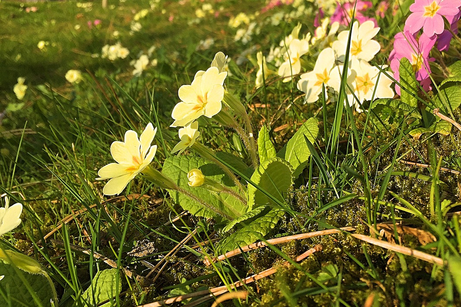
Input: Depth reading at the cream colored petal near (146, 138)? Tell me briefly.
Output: I'd estimate 189 mm.
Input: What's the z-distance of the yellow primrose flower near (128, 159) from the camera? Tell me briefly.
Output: About 194 mm.
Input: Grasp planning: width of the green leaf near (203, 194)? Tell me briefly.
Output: About 30 mm across.
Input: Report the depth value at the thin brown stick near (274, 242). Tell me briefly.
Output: 184 mm from the camera.
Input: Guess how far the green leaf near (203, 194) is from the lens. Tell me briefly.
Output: Close to 214 mm.
